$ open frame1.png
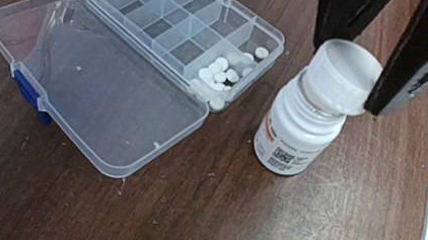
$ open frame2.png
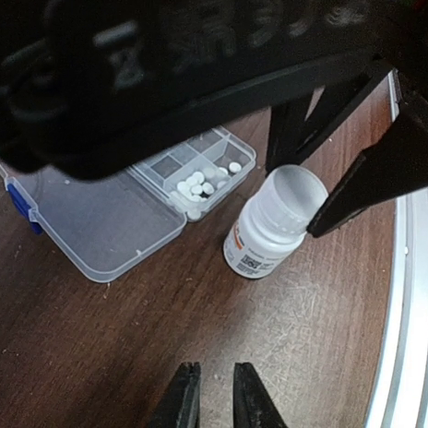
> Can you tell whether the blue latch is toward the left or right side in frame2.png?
left
